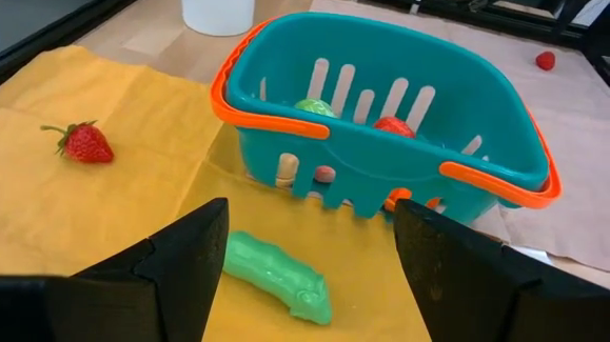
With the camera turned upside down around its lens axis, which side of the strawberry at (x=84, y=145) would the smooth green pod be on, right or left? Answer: left
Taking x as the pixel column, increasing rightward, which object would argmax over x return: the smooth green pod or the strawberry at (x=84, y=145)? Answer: the smooth green pod
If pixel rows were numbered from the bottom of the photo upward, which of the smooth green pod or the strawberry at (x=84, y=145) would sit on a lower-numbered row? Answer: the smooth green pod
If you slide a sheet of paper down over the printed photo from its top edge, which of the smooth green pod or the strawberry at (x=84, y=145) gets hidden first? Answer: the strawberry
